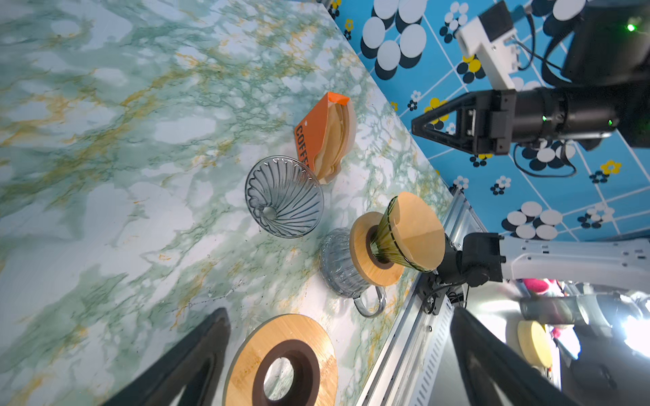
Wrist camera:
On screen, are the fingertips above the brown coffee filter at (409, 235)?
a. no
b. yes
a. no
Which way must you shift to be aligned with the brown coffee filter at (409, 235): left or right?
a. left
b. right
b. right
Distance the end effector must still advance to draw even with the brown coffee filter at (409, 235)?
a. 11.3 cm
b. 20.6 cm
b. 20.6 cm
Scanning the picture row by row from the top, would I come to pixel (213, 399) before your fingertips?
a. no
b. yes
a. no
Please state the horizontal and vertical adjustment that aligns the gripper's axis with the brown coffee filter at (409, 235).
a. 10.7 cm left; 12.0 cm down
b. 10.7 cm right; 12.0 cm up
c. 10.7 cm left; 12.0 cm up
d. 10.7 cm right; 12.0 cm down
d. 10.7 cm right; 12.0 cm down
